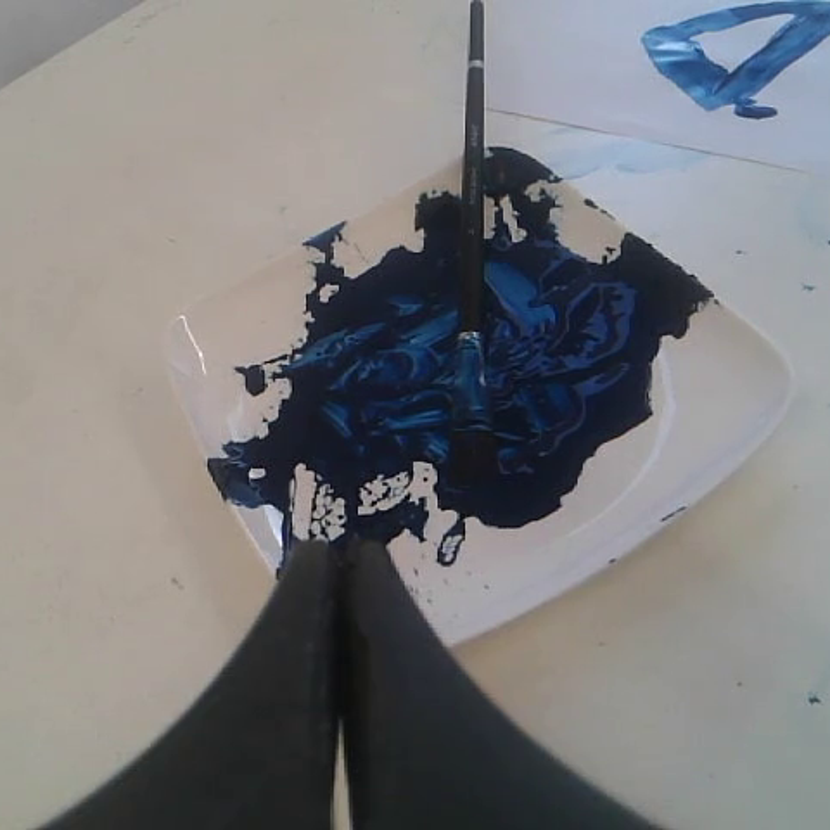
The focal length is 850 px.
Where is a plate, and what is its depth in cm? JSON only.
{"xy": [635, 389], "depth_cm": 38.8}
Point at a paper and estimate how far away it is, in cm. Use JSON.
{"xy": [763, 82], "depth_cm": 50.6}
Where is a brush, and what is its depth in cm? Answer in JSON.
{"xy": [471, 419], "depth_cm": 39.6}
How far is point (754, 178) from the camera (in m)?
0.461
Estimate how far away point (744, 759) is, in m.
0.296
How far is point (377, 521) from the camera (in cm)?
37.6
